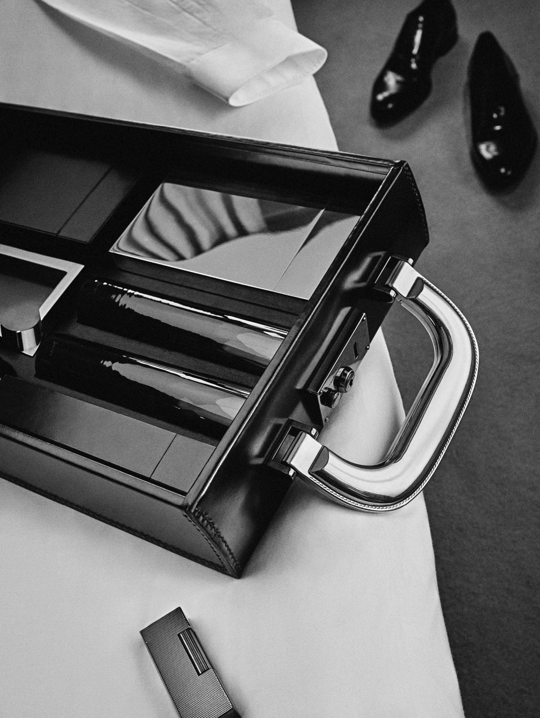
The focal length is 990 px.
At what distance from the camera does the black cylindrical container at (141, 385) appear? 68.1 cm
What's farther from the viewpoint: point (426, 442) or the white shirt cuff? The white shirt cuff
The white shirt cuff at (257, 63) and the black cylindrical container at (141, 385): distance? 36.6 cm
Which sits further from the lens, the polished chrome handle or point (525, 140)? Point (525, 140)
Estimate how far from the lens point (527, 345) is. 108.1 cm
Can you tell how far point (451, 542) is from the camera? 96.5 cm
